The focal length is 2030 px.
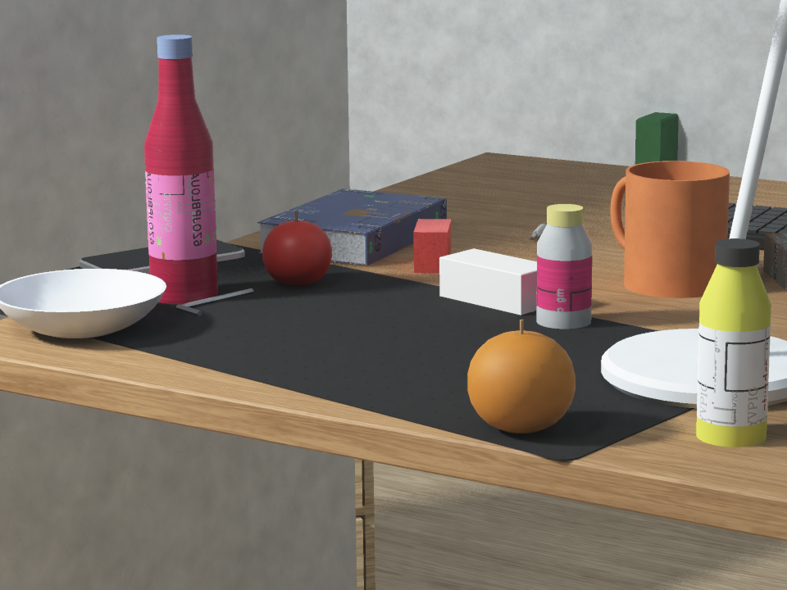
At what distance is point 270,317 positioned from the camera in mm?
1736

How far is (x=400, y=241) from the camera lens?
1.968 meters

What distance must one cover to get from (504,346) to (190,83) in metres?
0.483

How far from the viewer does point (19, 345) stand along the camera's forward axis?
1666 millimetres

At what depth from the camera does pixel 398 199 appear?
2049 mm

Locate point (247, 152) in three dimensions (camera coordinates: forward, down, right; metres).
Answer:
(2.388, -0.167, -0.172)

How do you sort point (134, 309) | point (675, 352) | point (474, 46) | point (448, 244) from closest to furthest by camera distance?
point (675, 352) → point (134, 309) → point (448, 244) → point (474, 46)

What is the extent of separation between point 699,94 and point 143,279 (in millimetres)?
2409

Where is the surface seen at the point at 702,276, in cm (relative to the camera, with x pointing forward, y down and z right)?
(178.6, -1.6, 27.2)

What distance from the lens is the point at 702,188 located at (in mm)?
1765

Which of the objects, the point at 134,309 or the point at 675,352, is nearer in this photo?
the point at 675,352

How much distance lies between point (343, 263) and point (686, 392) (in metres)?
0.531

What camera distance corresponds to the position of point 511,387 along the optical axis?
139.2 centimetres

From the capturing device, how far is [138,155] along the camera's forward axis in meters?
2.211

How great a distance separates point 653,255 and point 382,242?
0.283m

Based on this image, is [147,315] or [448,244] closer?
[147,315]

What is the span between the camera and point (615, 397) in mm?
1506
